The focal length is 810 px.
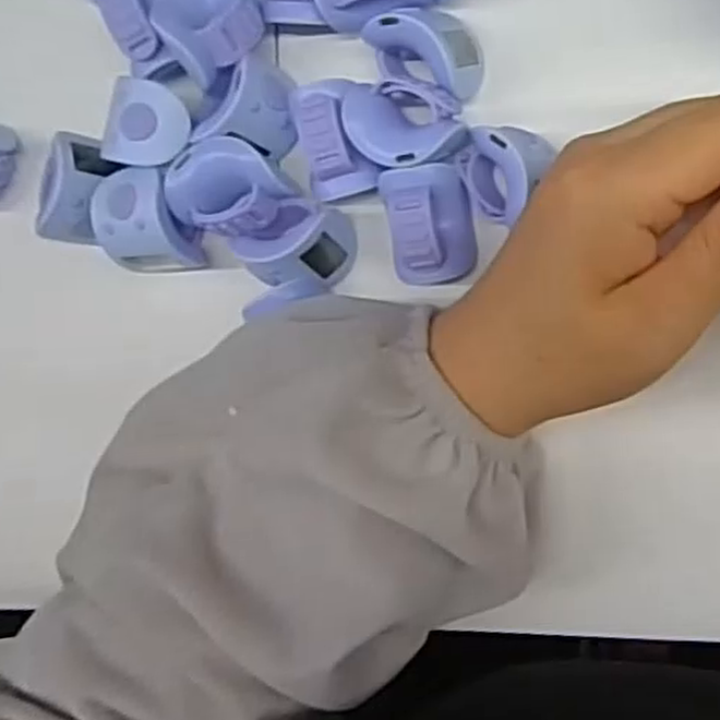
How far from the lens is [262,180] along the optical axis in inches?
11.57

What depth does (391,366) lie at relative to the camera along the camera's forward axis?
0.785ft

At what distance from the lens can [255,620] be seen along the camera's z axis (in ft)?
0.840

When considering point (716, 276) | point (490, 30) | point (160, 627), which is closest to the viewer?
point (716, 276)

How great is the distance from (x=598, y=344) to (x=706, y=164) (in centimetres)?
5.4

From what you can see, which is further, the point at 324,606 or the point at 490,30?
the point at 490,30

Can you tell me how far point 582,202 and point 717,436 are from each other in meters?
0.132

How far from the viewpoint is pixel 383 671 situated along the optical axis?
28.4 centimetres

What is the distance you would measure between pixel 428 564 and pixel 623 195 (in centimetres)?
12.6

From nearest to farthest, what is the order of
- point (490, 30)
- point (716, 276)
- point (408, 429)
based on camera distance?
point (716, 276) → point (408, 429) → point (490, 30)

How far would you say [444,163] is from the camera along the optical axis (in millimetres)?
281

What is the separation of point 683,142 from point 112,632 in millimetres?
216

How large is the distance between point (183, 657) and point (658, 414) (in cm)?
17.3

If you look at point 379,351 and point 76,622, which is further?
point 76,622

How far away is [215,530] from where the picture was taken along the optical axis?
0.268 m

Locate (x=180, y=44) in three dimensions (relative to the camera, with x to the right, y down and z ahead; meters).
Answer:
(-0.058, -0.109, 0.291)

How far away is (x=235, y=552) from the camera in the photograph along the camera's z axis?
10.28 inches

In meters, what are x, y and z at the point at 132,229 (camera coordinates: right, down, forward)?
(-0.075, -0.047, 0.308)

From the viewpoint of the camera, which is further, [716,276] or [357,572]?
[357,572]

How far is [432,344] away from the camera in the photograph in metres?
0.246

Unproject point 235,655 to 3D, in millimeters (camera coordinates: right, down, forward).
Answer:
(-32, 84, 258)

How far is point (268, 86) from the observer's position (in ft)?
0.983

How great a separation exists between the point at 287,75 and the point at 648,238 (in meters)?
0.172
